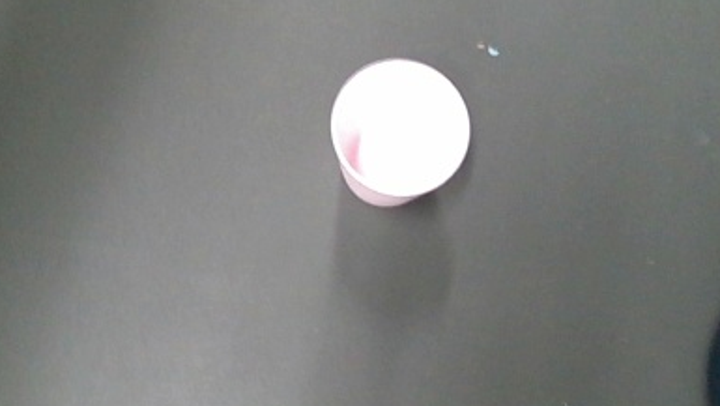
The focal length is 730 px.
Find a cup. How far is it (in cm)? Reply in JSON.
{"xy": [401, 128], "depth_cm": 43.2}
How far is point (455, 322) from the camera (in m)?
0.46
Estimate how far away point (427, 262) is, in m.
0.47
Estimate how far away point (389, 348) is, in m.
0.46
